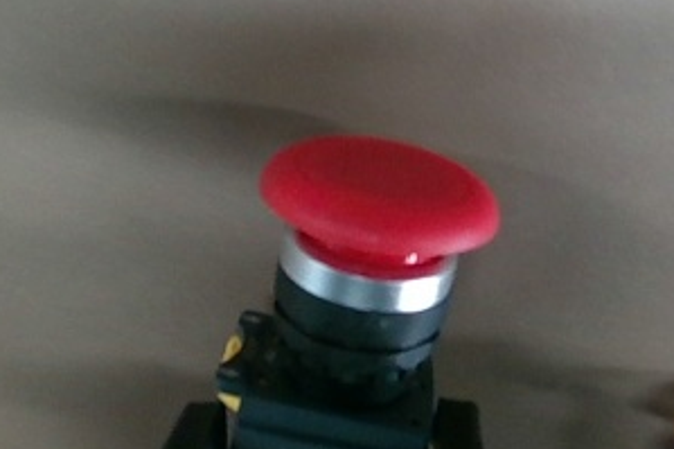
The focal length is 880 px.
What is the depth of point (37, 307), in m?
0.178
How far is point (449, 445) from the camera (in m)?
0.140
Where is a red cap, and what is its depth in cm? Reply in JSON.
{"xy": [377, 208], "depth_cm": 14.0}
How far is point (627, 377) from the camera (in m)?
0.181
